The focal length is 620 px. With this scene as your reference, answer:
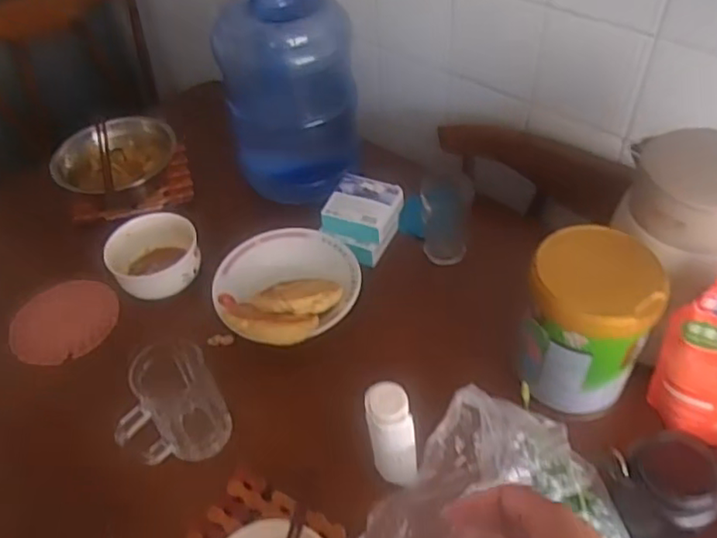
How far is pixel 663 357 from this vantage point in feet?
2.260

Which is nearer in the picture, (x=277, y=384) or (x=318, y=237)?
(x=277, y=384)

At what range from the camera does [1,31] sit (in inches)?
64.69

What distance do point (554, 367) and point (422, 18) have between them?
674 millimetres

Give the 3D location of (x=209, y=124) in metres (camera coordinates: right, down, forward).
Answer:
(-0.374, -0.363, 1.560)

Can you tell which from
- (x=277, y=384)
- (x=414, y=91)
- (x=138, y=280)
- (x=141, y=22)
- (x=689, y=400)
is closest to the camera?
(x=689, y=400)

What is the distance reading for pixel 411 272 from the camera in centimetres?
91.2

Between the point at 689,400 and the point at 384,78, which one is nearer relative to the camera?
the point at 689,400

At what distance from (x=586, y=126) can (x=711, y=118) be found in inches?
7.19

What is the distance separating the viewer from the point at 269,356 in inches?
31.42

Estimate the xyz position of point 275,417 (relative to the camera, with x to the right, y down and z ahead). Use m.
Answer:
(-0.103, 0.185, 0.772)

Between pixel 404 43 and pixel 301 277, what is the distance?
1.688 feet

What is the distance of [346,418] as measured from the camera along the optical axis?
766 mm

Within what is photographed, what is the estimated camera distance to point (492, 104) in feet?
3.482

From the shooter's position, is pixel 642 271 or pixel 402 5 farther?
pixel 402 5

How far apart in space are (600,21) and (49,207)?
172.1 cm

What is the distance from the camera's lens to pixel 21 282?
6.622ft

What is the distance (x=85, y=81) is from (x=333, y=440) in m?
1.618

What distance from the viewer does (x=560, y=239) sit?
64.0cm

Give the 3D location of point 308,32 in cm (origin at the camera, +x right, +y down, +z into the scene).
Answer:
(-7.5, -35.2, 92.3)

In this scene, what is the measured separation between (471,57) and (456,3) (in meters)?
0.089

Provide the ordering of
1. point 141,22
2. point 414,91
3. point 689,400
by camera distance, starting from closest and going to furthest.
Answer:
point 689,400 → point 414,91 → point 141,22

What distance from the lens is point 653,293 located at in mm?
616
